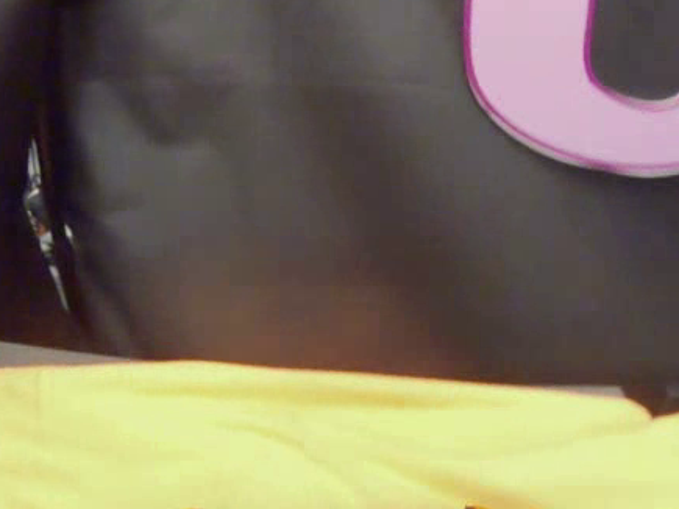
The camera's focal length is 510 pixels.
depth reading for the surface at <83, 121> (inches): 16.3
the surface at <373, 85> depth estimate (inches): 15.5
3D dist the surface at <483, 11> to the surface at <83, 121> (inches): 14.1
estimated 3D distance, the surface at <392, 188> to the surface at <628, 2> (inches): 11.1
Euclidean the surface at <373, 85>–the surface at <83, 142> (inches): 10.4
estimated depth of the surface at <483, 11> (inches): 14.0
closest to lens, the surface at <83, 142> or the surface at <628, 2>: surface at <628, 2>
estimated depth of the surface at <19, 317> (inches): 16.2
